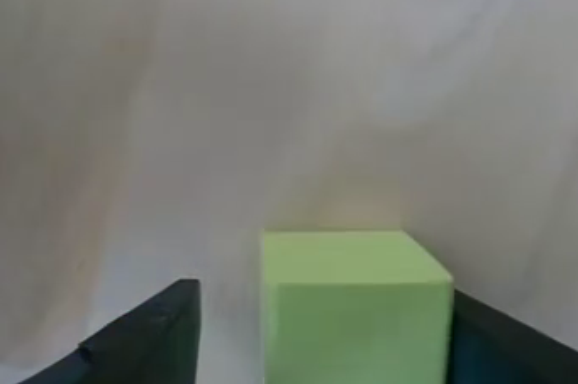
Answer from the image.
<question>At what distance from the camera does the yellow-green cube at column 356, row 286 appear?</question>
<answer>85 mm</answer>
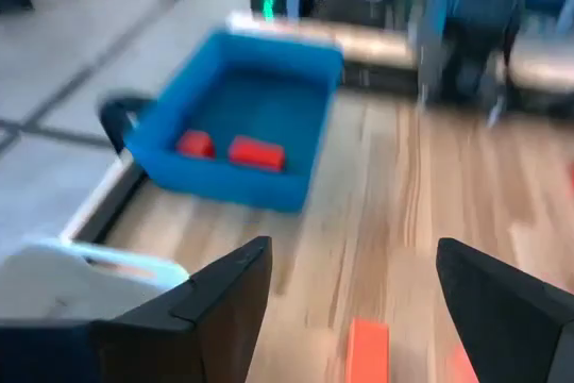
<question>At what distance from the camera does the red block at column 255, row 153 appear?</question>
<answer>391 mm</answer>
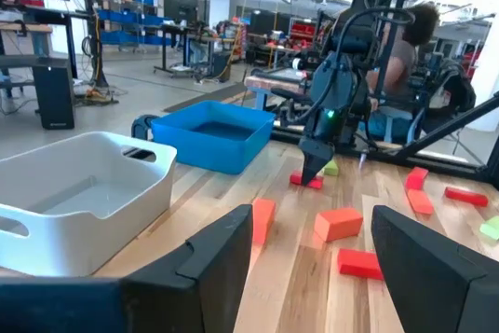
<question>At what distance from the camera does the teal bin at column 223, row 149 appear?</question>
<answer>529 mm</answer>
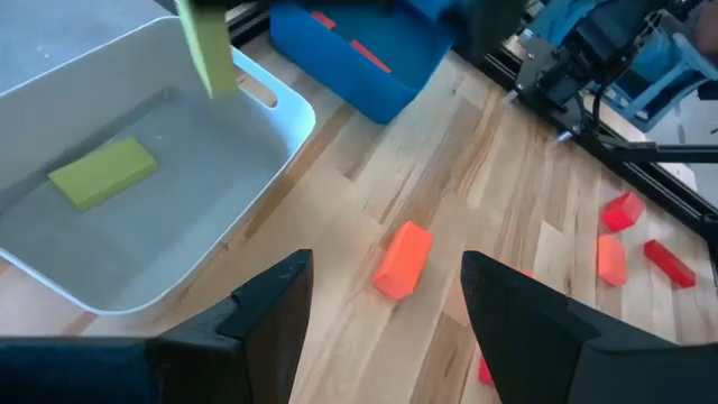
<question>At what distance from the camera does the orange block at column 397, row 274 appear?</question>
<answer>303 mm</answer>
